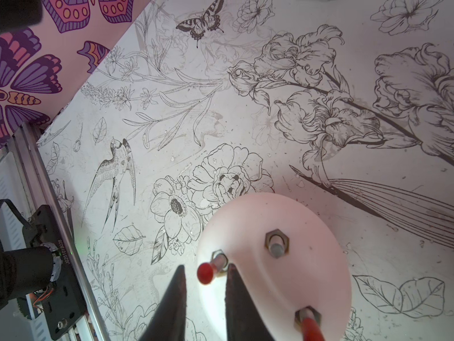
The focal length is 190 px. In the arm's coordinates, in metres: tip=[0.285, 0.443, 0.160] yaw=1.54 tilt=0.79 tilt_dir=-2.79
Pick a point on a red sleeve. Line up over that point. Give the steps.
Red sleeve: pixel (310, 326)
Where the gripper would land: (211, 272)
Gap right in the image ≈ 0.047 m
Gap up in the image ≈ -0.022 m
Image right, in the arm's axes = (cos(yaw), sin(yaw)) = (cos(1.54), sin(1.54)) = (0.031, 1.000)
Image up, in the arm's axes = (-sin(yaw), cos(yaw)) = (-1.000, 0.031)
Move = gap right × image right + gap up × image up = 0.047 × (0.031, 1.000) + (-0.022) × (-1.000, 0.031) = (0.023, 0.046) m
Target = tip + move = (0.285, 0.443) + (0.023, 0.046) = (0.308, 0.489) m
Length of the move = √(0.023² + 0.046²) = 0.051 m
Lined up before the move (within 0.02 m)? 0.051 ≥ 0.02, so no
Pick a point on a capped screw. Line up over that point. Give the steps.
Capped screw: pixel (219, 261)
Where the gripper would land: (211, 272)
Gap right in the image ≈ -0.002 m
Gap up in the image ≈ 0.002 m
Image right, in the arm's axes = (cos(yaw), sin(yaw)) = (cos(1.54), sin(1.54)) = (0.031, 1.000)
Image up, in the arm's axes = (-sin(yaw), cos(yaw)) = (-1.000, 0.031)
Move = gap right × image right + gap up × image up = -0.002 × (0.031, 1.000) + 0.002 × (-1.000, 0.031) = (-0.002, -0.002) m
Target = tip + move = (0.285, 0.443) + (-0.002, -0.002) = (0.283, 0.441) m
Length of the move = √((-0.002)² + (-0.002)²) = 0.003 m
Lined up before the move (within 0.02 m)? 0.003 < 0.02, so yes
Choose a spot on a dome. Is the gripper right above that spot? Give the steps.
Dome: pixel (276, 283)
Where the gripper would land: (211, 272)
Gap right in the image ≈ 0.032 m
Gap up in the image ≈ -0.007 m
Image right, in the arm's axes = (cos(yaw), sin(yaw)) = (cos(1.54), sin(1.54)) = (0.031, 1.000)
Image up, in the arm's axes = (-sin(yaw), cos(yaw)) = (-1.000, 0.031)
Move = gap right × image right + gap up × image up = 0.032 × (0.031, 1.000) + (-0.007) × (-1.000, 0.031) = (0.008, 0.032) m
Target = tip + move = (0.285, 0.443) + (0.008, 0.032) = (0.293, 0.475) m
Length of the move = √(0.008² + 0.032²) = 0.033 m
Lined up (within 0.02 m)? 0.033 ≥ 0.02, so no
